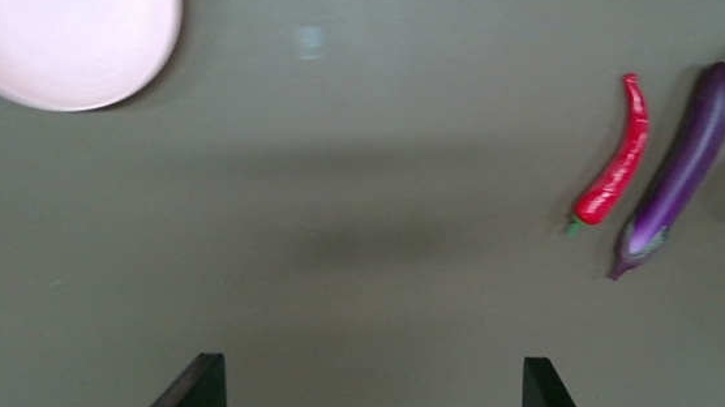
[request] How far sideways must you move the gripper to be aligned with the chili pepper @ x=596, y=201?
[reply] 0.204 m to the right
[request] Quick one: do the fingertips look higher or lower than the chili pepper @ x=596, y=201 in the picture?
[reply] lower
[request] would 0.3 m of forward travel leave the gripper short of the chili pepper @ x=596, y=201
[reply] yes
